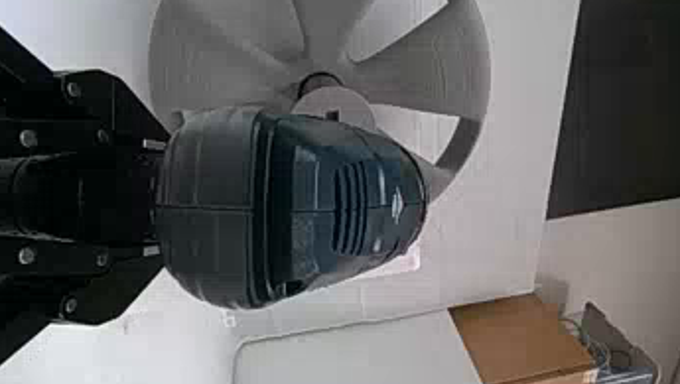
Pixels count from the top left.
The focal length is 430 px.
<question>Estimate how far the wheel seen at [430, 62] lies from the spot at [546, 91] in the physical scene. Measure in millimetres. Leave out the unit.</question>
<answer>893</answer>
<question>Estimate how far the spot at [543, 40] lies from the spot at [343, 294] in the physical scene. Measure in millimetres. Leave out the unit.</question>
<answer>852</answer>
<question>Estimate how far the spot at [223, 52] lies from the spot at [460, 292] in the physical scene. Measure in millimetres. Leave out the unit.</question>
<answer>1173</answer>
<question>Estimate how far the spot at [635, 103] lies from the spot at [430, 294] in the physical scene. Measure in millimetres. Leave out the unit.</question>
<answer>811</answer>
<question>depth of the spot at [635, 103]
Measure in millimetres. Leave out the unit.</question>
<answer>1203</answer>
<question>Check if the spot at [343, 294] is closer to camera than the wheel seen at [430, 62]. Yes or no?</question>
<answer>No.</answer>
